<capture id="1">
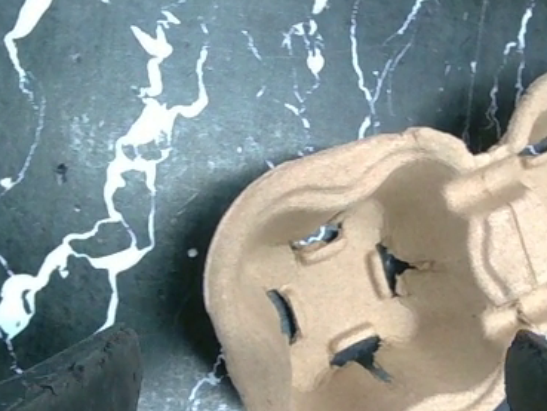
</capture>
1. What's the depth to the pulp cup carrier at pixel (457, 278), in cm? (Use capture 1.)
approximately 22.0 centimetres
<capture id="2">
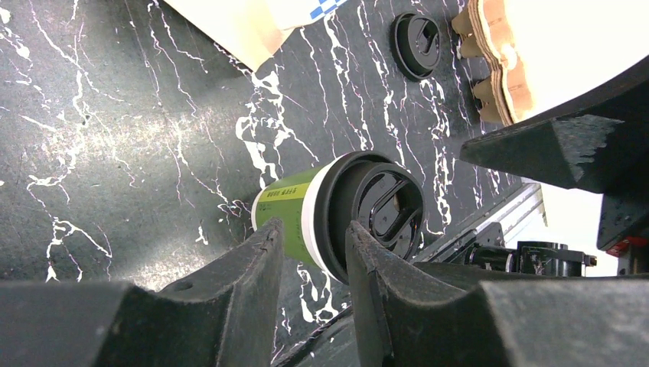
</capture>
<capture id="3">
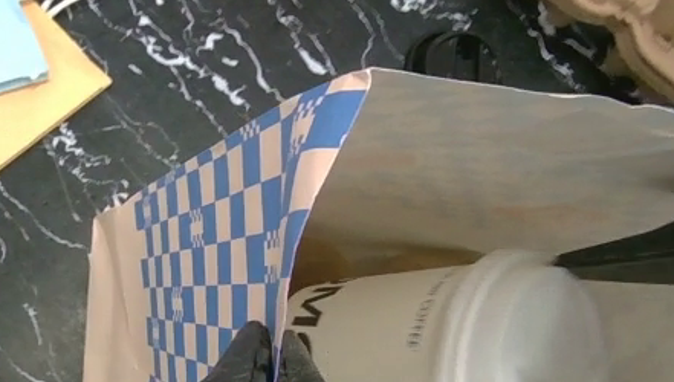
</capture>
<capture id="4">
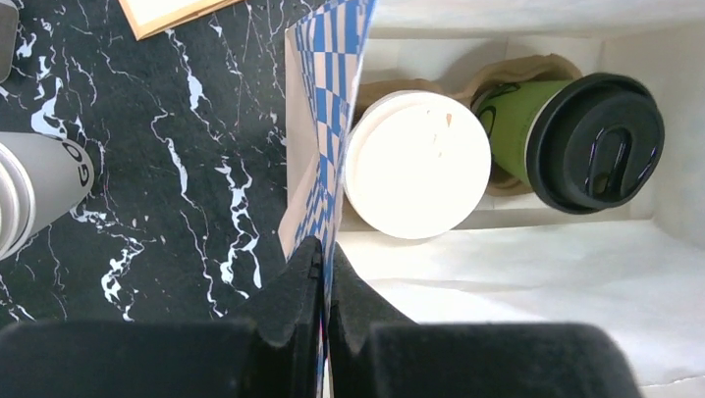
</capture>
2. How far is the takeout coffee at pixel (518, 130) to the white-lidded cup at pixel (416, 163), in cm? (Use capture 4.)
approximately 7.8 centimetres
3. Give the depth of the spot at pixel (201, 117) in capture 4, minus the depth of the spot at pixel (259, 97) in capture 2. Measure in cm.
5.3 centimetres
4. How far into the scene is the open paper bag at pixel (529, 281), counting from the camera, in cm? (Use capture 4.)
approximately 30.0 centimetres
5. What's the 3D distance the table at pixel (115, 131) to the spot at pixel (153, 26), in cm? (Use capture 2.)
approximately 8.6 centimetres
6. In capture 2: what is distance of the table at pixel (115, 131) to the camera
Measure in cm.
approximately 23.0 centimetres
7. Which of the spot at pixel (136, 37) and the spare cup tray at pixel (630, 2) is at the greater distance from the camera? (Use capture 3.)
the spare cup tray at pixel (630, 2)
